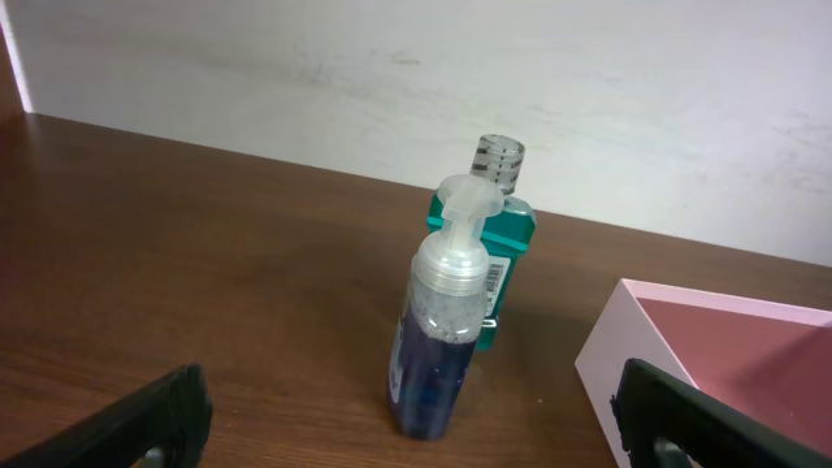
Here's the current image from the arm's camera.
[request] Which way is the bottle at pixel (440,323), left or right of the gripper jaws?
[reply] right
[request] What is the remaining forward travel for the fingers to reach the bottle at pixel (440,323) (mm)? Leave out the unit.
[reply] 115
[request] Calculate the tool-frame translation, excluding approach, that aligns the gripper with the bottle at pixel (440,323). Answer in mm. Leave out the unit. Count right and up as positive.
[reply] (13, -72)
